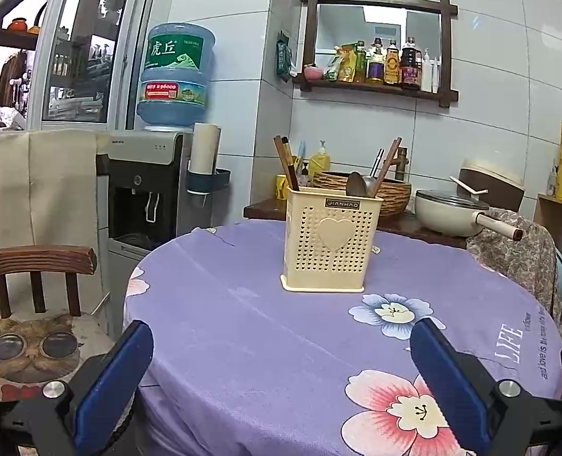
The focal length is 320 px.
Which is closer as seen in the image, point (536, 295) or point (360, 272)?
point (360, 272)

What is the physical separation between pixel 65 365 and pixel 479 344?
0.577 meters

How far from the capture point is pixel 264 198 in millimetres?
1332

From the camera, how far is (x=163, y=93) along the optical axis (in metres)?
0.972

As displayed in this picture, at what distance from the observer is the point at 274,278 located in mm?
531

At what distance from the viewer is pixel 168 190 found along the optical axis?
98.9 centimetres

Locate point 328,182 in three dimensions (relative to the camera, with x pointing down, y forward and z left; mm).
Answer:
(-158, 1106, -165)

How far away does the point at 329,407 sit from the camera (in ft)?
0.817

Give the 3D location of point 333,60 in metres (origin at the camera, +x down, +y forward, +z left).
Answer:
(-0.774, 1.320, -0.243)

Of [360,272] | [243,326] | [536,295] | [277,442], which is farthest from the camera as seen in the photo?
[536,295]

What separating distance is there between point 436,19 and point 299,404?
165.8 centimetres

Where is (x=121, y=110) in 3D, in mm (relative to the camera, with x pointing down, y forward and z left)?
(-477, 1116, 643)

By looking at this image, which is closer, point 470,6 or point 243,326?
point 243,326

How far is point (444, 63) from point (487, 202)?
671 millimetres

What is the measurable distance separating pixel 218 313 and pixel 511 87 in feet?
5.227

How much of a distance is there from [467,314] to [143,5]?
59.00 inches

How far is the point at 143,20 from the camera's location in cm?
104.3

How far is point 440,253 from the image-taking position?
2.369 ft

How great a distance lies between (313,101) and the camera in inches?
57.26

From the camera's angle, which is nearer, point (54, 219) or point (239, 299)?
point (239, 299)

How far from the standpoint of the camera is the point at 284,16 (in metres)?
1.189

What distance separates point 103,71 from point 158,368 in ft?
4.012

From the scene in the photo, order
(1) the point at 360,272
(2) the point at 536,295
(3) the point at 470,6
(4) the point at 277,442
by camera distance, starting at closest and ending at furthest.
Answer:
(4) the point at 277,442 < (1) the point at 360,272 < (2) the point at 536,295 < (3) the point at 470,6
